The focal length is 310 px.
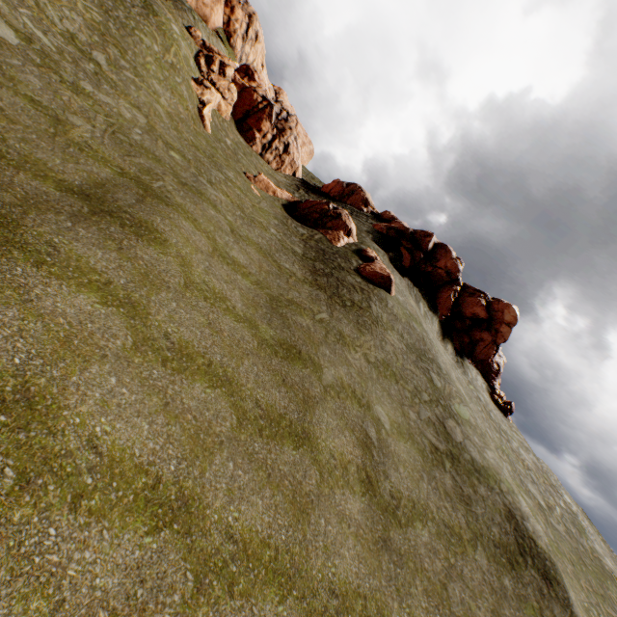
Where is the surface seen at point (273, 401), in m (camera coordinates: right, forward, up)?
(-1.04, 9.10, -2.74)

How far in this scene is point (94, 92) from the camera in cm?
1354

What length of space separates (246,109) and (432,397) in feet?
108

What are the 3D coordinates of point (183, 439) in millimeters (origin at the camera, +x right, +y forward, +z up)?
(-2506, 6191, -2622)

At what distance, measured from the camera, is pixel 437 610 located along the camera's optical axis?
29.1 ft

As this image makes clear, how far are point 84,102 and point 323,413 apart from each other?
15.4 metres

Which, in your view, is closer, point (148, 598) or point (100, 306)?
point (148, 598)

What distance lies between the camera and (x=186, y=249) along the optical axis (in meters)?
10.4

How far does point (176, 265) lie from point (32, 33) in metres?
12.5

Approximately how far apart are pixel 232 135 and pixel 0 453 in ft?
102

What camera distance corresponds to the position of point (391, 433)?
13.0 metres

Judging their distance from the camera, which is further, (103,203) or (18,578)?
(103,203)

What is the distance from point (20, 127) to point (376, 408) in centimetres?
1541

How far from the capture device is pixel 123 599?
4.13 meters

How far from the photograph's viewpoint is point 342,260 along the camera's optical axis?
21.5 m

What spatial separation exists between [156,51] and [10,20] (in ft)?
33.7

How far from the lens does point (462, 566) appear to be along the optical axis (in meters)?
10.7

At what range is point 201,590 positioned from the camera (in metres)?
4.89

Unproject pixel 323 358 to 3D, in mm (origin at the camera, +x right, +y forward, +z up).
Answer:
(612, 12625, -2032)

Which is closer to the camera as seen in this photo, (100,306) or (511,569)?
(100,306)

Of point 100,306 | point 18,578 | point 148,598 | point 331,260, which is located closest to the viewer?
point 18,578

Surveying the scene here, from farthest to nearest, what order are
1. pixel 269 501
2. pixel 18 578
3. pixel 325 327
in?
pixel 325 327
pixel 269 501
pixel 18 578

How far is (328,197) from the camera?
3619cm
